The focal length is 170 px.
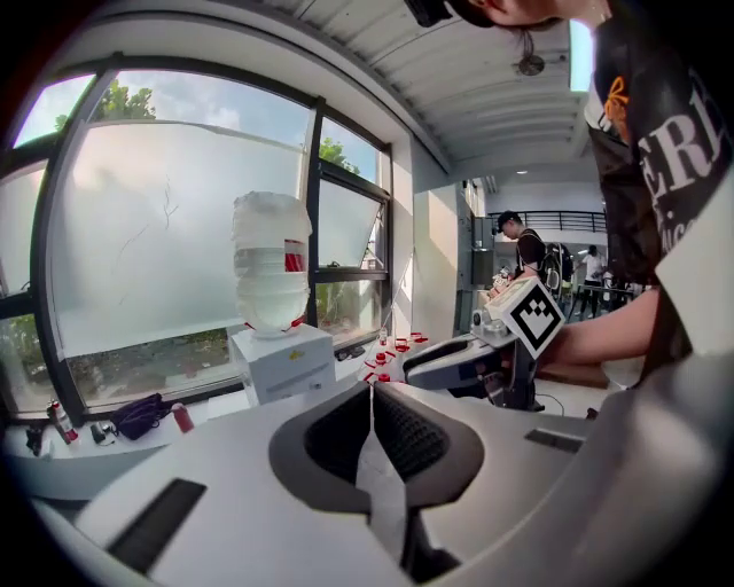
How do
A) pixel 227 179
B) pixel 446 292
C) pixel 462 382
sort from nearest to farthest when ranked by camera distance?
pixel 462 382, pixel 227 179, pixel 446 292

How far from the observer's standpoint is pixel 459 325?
62.93 inches

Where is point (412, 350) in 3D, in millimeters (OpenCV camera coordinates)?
(342, 445, 1343)

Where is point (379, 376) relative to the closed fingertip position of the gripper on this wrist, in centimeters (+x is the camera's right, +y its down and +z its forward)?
(4.2, 39.1, 78.3)

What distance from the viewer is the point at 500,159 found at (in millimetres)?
1714

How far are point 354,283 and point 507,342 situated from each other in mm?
1580

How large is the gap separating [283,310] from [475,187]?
24.101 ft

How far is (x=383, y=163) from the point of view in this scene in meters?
1.692

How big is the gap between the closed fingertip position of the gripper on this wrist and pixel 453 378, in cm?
12.0

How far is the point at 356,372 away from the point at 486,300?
1.354 m

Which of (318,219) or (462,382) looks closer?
(462,382)

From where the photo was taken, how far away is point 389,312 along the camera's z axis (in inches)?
73.80

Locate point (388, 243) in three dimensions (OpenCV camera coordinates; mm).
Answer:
(193, -543, 1773)

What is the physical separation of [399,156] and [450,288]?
4.960ft

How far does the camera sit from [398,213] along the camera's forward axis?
1684 mm

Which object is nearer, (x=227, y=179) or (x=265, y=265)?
(x=265, y=265)

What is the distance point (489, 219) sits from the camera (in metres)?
1.829

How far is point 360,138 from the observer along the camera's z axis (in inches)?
56.62

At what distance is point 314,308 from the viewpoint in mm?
1182

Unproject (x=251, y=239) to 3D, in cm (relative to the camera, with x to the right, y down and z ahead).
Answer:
(-34.4, -16.4, 43.7)

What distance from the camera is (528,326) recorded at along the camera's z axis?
14.5cm

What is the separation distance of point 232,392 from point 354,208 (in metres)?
1.710

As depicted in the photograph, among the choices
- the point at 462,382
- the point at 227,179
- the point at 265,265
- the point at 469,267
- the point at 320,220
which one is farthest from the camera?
the point at 469,267

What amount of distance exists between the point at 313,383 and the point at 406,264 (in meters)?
1.396

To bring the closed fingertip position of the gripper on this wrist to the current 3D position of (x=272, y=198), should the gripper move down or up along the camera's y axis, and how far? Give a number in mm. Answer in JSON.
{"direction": "up", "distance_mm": 351}

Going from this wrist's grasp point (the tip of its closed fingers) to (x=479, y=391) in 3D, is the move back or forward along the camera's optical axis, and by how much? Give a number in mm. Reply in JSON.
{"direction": "forward", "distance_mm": 82}

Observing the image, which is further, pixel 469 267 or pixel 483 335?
pixel 469 267
